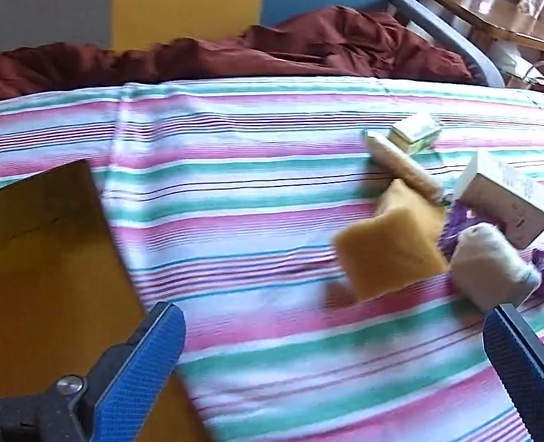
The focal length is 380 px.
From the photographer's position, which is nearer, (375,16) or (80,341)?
(80,341)

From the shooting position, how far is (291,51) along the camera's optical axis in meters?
0.57

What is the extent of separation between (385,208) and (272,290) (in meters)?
0.11

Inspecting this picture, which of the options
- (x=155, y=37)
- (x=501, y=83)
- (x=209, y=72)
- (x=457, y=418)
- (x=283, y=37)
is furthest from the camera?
(x=155, y=37)

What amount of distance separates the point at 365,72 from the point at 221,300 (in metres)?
0.49

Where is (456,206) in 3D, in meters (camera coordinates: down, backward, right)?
(-0.012, -0.324, 0.173)

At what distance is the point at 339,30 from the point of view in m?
0.59

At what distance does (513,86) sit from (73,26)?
1.27 metres

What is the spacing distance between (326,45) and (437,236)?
416mm

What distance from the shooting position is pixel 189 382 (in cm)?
21.9

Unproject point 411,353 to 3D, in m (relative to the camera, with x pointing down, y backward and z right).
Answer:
(0.097, -0.245, 0.096)

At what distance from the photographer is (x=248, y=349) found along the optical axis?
23.8cm

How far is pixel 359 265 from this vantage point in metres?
0.25

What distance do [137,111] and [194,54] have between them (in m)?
0.11

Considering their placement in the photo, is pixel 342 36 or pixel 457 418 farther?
pixel 342 36

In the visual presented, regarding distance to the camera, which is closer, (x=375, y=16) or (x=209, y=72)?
(x=209, y=72)

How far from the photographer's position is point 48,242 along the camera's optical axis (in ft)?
0.89

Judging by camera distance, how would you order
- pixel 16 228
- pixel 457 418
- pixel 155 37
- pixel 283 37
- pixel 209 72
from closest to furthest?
pixel 457 418 < pixel 16 228 < pixel 209 72 < pixel 283 37 < pixel 155 37

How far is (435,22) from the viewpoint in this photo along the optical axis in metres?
0.77

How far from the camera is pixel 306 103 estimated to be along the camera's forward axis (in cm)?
43.0

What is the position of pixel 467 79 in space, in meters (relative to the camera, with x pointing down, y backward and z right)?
(-0.287, -0.646, 0.389)

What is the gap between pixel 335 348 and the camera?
24.4cm

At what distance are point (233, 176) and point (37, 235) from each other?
0.18 metres
